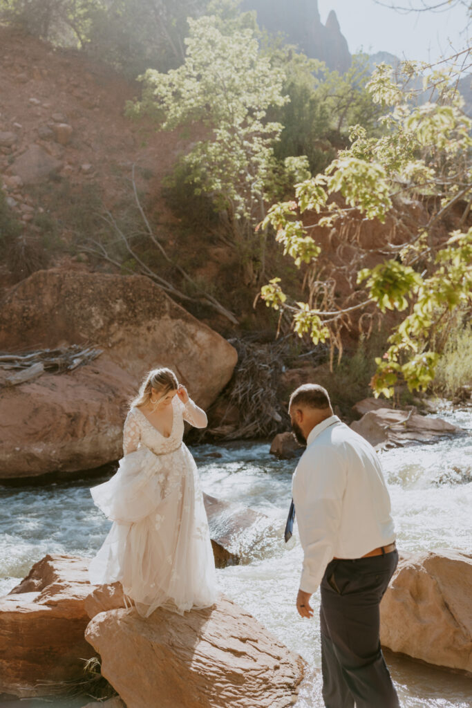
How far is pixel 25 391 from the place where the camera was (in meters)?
8.05

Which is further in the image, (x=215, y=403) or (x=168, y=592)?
(x=215, y=403)

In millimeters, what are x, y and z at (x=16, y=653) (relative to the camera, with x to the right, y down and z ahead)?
(-1346, 1837, 3611)

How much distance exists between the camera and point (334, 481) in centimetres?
239

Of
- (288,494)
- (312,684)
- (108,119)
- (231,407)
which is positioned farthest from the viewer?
(108,119)

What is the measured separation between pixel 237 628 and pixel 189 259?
12958mm

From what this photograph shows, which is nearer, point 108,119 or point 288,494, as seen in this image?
point 288,494

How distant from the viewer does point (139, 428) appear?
3740 mm

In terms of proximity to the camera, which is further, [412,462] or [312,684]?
[412,462]

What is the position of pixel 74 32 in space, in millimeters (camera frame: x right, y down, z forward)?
(-6263, -12513, 22859)

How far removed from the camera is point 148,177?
1806 centimetres

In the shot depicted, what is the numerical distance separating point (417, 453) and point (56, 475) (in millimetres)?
4890

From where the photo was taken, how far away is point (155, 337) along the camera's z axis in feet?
33.1

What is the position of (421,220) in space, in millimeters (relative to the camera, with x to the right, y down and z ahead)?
(5801, -4188, 18406)

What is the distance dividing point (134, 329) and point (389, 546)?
802 centimetres

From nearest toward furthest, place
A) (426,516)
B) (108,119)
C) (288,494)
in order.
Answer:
(426,516), (288,494), (108,119)

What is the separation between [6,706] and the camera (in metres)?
3.32

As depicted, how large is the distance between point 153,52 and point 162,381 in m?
21.9

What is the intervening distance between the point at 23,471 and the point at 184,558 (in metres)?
4.71

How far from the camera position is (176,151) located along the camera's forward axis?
62.4ft

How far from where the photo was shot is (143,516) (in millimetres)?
3572

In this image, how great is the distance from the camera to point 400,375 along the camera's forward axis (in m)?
12.3

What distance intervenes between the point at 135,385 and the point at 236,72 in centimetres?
746
